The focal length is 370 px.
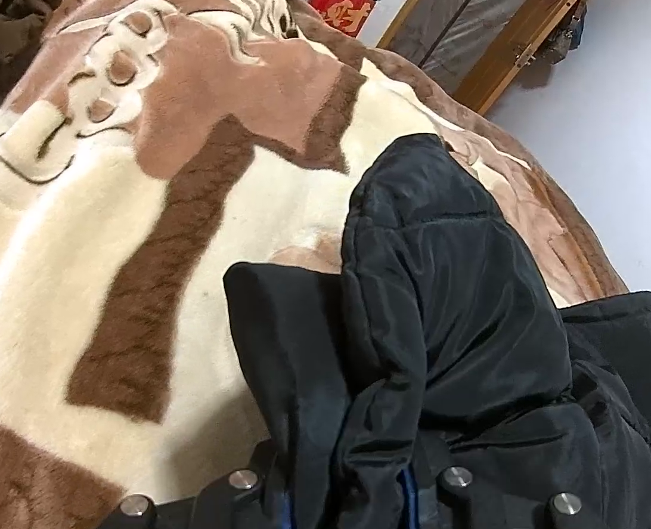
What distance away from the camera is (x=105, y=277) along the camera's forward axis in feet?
0.793

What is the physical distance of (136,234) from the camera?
0.913 feet

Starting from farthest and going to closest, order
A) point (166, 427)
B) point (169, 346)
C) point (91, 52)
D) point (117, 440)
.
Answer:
point (91, 52) > point (169, 346) > point (166, 427) > point (117, 440)

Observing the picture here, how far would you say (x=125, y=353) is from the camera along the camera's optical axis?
0.687 ft

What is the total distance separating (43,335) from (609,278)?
38.72 inches

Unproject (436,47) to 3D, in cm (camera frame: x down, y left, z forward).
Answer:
(-181.5, -86.3, 253.5)

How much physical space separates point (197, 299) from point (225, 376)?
2.48 inches

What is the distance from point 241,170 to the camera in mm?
388

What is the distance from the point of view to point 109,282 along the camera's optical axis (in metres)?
0.240

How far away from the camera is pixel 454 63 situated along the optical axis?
2.630m

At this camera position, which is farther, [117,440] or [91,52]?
[91,52]

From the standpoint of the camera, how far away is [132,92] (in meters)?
0.333

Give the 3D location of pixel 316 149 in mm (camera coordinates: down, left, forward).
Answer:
(-154, 13, 474)

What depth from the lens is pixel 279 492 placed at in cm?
6.8

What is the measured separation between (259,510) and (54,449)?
0.174 meters

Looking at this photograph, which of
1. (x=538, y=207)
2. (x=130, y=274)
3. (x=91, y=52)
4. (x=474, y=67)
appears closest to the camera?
(x=130, y=274)

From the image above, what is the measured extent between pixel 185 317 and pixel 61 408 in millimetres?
111

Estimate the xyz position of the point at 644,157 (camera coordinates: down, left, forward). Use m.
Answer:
(-0.585, -1.494, 1.199)

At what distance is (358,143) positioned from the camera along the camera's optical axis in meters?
0.533

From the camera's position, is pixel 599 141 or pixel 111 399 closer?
pixel 111 399

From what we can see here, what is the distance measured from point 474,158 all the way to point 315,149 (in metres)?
0.382

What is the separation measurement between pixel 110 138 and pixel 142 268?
0.492 ft

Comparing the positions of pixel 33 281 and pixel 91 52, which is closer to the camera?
pixel 33 281
